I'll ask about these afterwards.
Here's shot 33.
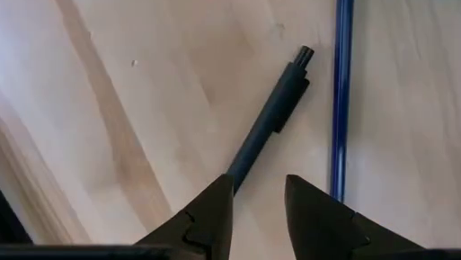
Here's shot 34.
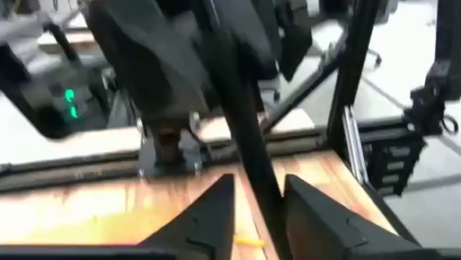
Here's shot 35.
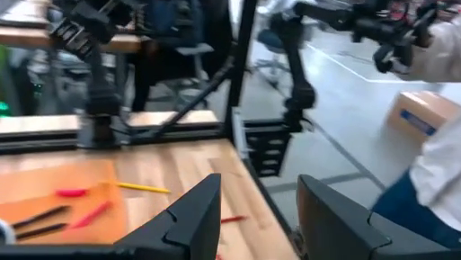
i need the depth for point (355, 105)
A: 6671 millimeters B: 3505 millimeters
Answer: B
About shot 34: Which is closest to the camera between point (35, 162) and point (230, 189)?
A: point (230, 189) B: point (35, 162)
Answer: A
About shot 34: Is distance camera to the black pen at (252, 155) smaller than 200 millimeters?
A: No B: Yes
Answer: B
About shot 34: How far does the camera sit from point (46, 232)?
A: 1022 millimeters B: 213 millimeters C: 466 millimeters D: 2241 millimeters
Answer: C
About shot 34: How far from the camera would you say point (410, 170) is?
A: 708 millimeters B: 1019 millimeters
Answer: A
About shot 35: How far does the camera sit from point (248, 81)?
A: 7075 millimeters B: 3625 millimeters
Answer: B
